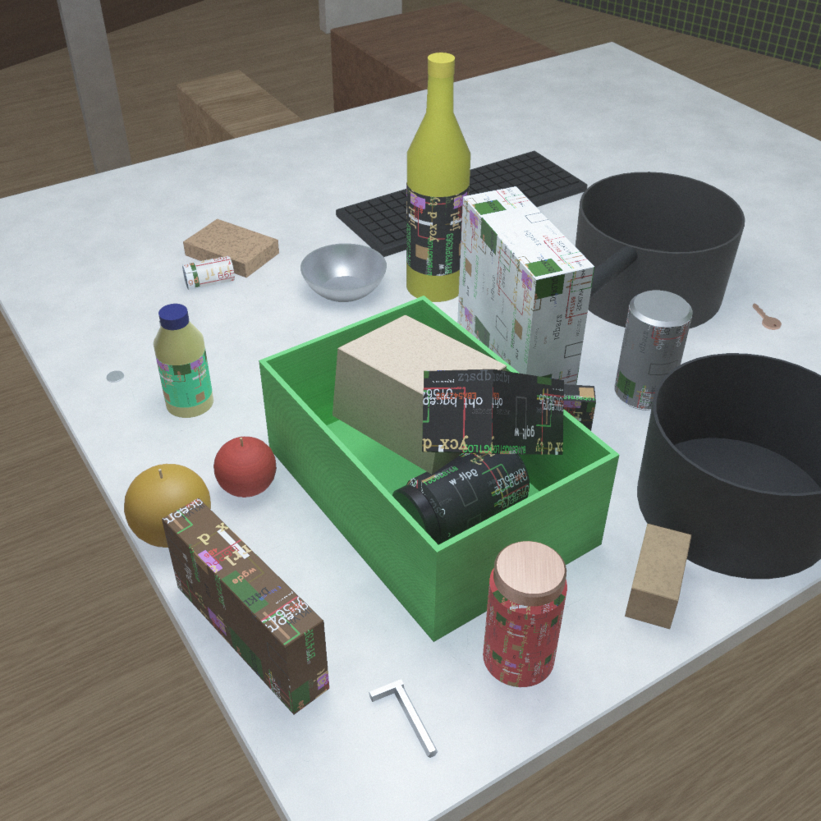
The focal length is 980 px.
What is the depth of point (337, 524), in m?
0.957
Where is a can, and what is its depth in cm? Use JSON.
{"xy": [651, 345], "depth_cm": 103.5}
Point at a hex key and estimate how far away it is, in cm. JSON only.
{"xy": [408, 712], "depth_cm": 80.0}
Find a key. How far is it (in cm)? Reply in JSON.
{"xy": [768, 319], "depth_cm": 122.4}
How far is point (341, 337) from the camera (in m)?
1.010
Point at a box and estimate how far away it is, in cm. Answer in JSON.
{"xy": [396, 384], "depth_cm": 90.3}
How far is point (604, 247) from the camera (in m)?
1.168
